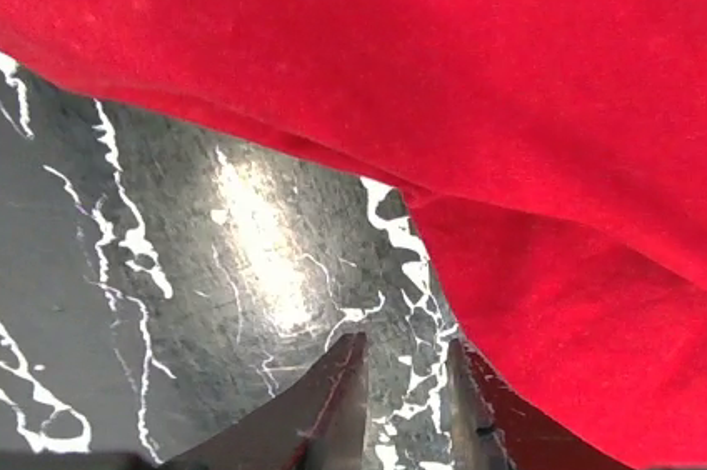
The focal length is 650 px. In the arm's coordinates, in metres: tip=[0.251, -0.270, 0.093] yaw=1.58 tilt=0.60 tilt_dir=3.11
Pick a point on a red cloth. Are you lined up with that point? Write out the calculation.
Red cloth: pixel (647, 92)
Spot straight below the gripper: (402, 268)
Error right in the image: about 0.071 m
Error up in the image: about 0.060 m
Image right, in the arm's axes = (cos(yaw), sin(yaw)) = (cos(1.58), sin(1.58)) = (-0.009, 1.000)
Image up, in the arm's axes = (-sin(yaw), cos(yaw)) = (-1.000, -0.009)
Move = error right * image right + error up * image up = 0.071 * (-0.009, 1.000) + 0.060 * (-1.000, -0.009) = (-0.061, 0.070) m
New position = tip + move = (0.251, -0.270) + (-0.061, 0.070) = (0.190, -0.200) m
Length of the move = sqrt((-0.061)^2 + 0.070^2) = 0.093 m
Lined up (within 0.02 m)? 0.093 >= 0.02, so no
